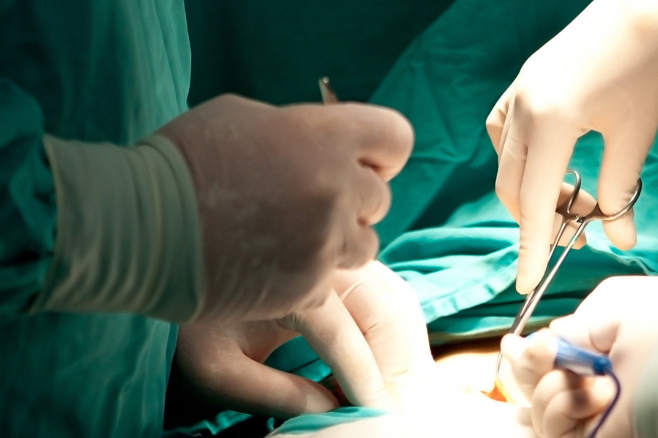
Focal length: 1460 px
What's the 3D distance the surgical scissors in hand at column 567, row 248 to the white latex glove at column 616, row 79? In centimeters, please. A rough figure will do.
10 centimeters
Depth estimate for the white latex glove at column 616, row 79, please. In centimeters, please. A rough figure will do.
78 centimeters
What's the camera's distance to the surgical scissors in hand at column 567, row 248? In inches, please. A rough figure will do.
32 inches
